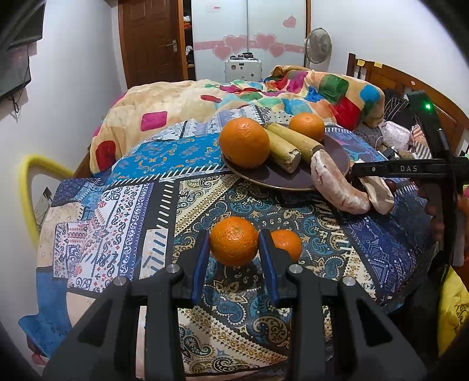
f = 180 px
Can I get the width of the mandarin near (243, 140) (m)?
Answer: 0.064
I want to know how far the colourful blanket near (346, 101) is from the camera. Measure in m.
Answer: 0.574
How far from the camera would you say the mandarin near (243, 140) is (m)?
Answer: 0.196
